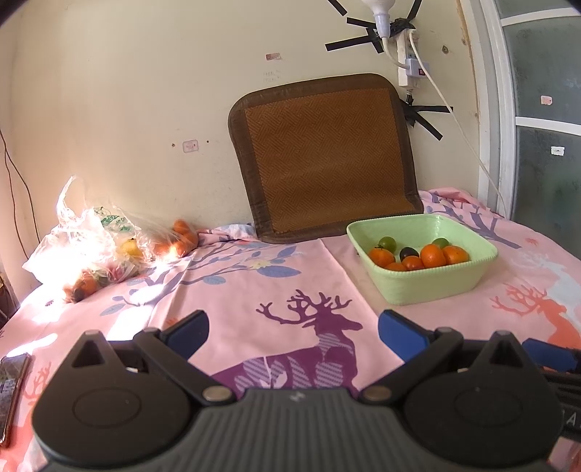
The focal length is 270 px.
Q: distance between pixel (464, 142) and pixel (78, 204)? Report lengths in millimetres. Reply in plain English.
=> About 887 millimetres apart.
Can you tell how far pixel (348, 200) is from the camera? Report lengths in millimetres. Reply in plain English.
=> It's 570 millimetres away.
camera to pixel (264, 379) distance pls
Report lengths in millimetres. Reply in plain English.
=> Close to 209 millimetres.
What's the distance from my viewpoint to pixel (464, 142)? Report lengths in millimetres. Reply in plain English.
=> 577 millimetres from the camera.
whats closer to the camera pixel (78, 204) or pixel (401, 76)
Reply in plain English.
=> Pixel (78, 204).
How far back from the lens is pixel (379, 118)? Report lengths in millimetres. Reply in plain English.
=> It's about 512 millimetres away.
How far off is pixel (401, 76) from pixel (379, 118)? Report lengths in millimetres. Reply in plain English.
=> Just about 120 millimetres.
